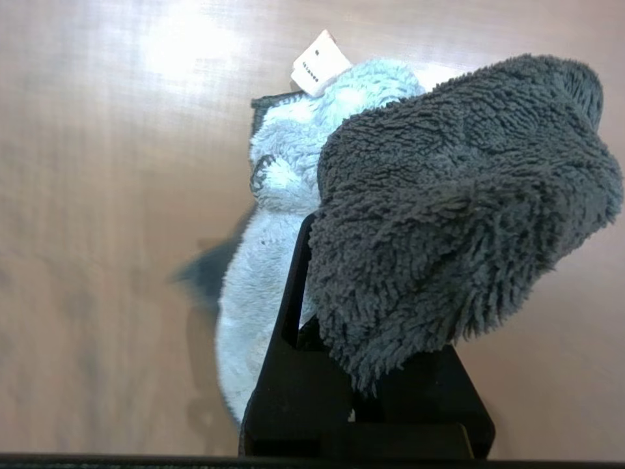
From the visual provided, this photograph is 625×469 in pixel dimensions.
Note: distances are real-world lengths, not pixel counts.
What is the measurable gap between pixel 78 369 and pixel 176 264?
8.1cm

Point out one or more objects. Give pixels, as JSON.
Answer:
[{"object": "cloth", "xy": [454, 215]}, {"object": "small white tag", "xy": [320, 62]}]

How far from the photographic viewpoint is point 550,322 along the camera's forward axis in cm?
18.6

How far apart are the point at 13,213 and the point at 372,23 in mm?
195

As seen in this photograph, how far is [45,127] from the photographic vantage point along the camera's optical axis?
19.7 cm

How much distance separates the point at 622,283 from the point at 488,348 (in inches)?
2.50

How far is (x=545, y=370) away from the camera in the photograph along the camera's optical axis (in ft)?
0.623

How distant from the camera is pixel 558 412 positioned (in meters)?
0.192

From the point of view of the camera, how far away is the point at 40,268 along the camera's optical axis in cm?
21.0

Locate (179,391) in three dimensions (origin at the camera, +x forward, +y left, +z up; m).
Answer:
(0.214, 0.069, -0.081)

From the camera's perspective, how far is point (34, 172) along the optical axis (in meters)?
0.202

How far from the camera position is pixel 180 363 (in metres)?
0.211

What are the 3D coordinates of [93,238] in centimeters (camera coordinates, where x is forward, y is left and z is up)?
(20.5, 10.8, -0.2)

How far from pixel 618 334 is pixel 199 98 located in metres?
0.215

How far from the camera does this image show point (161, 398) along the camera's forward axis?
0.216m
